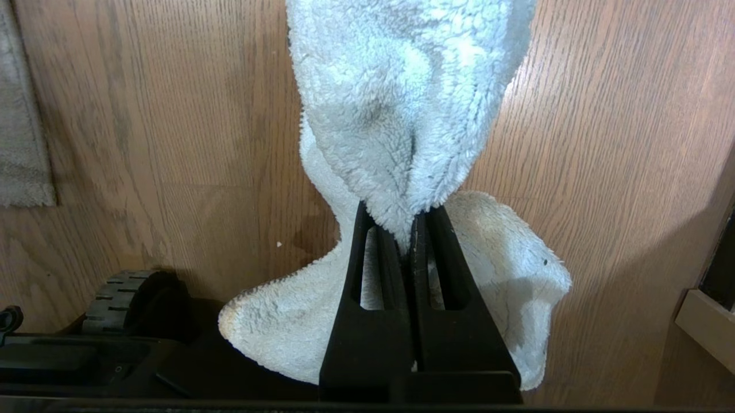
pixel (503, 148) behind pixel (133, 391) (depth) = 14.6 cm
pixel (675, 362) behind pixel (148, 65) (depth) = 10.8 cm
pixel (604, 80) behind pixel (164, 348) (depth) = 6.1 cm
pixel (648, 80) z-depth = 42.1 cm
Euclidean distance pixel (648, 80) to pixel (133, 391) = 62.6 cm
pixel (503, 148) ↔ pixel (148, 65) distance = 45.4 cm
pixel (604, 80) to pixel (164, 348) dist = 57.1 cm
